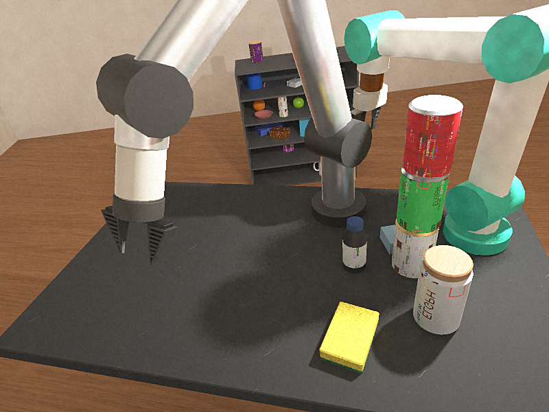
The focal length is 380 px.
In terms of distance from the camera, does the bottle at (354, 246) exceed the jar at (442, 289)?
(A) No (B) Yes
B
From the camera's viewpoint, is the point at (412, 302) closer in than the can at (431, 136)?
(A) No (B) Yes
A
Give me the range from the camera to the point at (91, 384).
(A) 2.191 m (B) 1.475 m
B
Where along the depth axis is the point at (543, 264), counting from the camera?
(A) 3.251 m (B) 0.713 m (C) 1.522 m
B
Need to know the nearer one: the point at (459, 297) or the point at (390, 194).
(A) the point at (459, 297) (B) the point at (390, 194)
A
